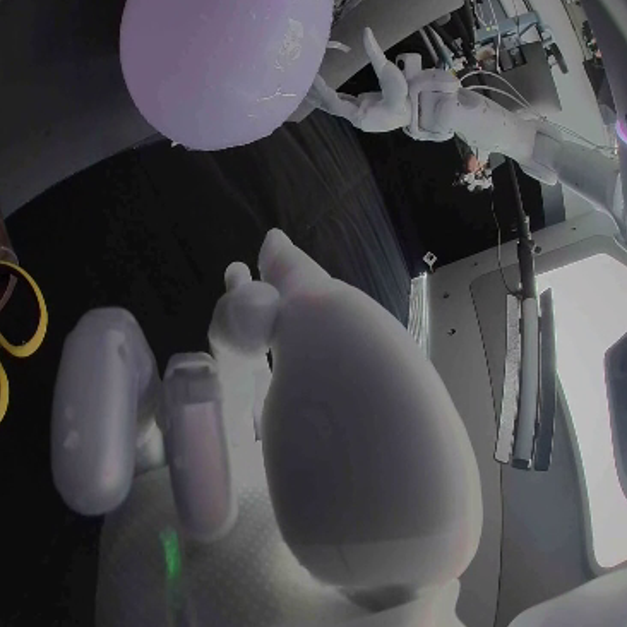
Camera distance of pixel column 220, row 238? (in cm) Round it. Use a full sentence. From where the picture was taken, pixel column 220, row 238 is about 75 cm away.
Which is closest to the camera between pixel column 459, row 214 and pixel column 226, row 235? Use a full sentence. Between pixel column 459, row 214 and pixel column 226, row 235, the one more in the foreground is pixel column 226, row 235.
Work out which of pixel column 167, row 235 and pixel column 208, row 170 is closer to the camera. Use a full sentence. Of pixel column 167, row 235 and pixel column 208, row 170, the shallower in depth is pixel column 167, row 235.
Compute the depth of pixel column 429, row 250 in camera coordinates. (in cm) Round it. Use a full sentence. The range from the camera to pixel column 429, row 250 is 266 cm.
